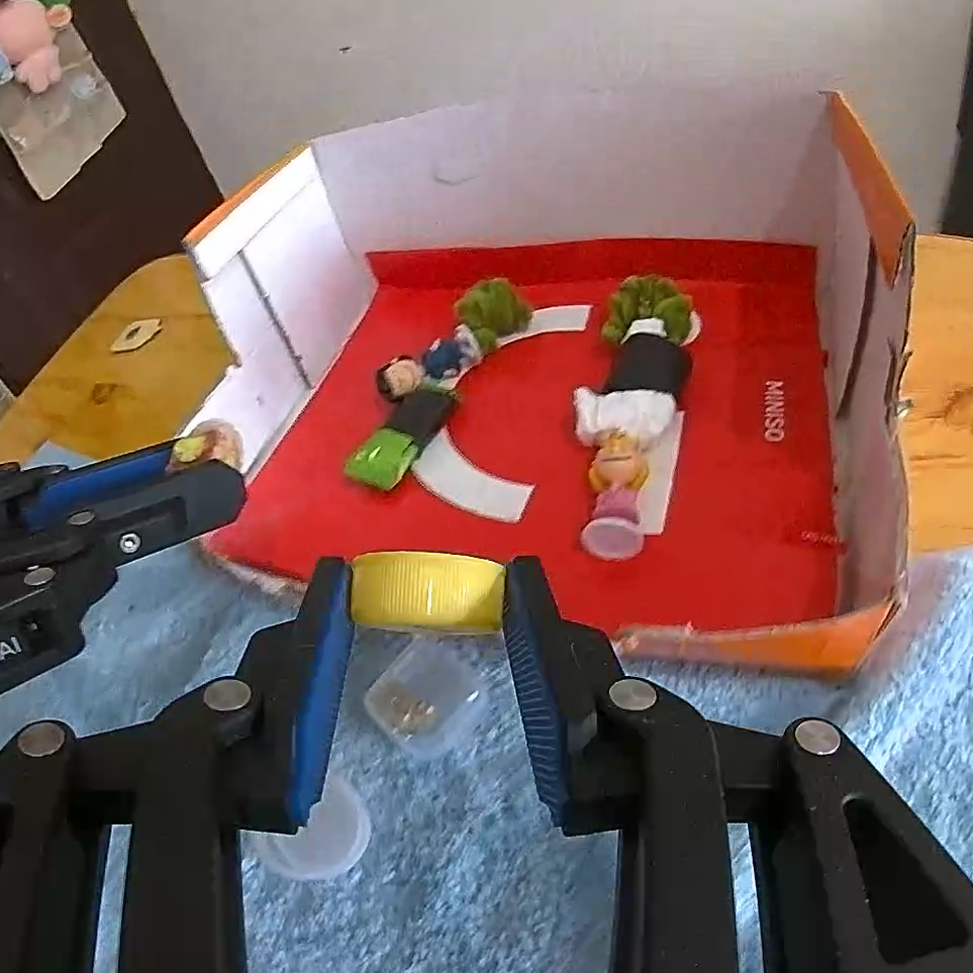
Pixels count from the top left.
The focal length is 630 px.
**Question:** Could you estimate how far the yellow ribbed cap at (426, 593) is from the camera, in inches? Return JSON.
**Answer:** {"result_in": 4.1}

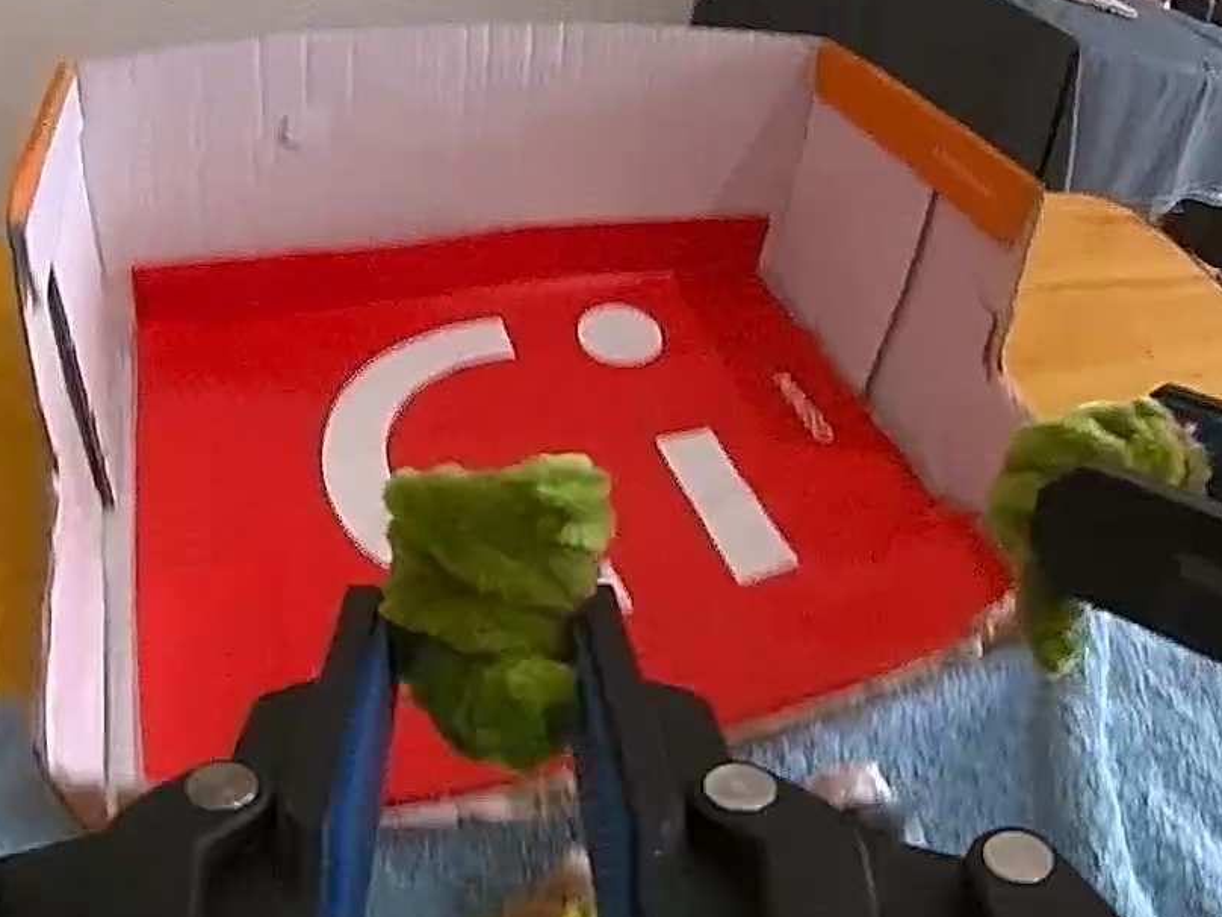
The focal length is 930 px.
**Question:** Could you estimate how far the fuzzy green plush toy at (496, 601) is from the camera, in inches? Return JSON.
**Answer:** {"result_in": 4.2}

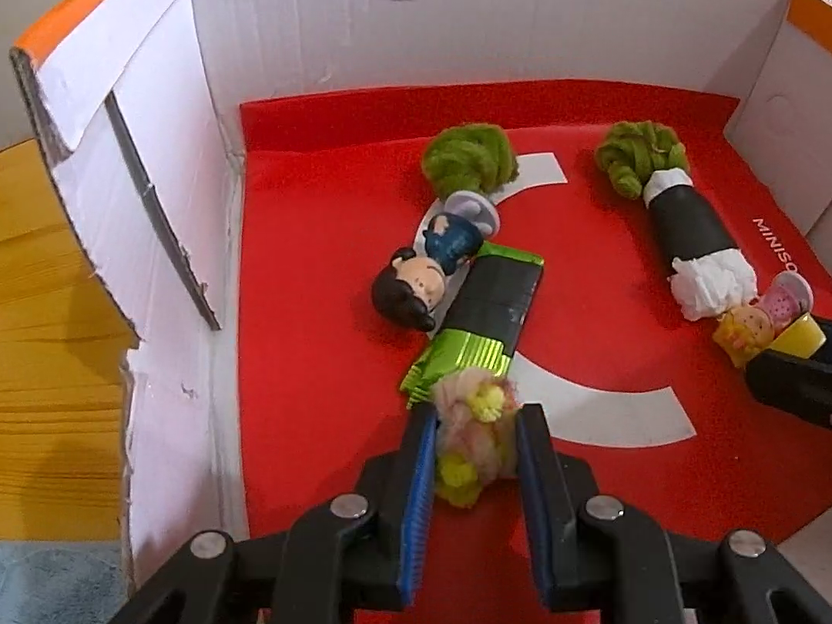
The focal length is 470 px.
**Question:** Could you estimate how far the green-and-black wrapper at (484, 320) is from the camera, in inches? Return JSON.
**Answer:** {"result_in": 5.4}

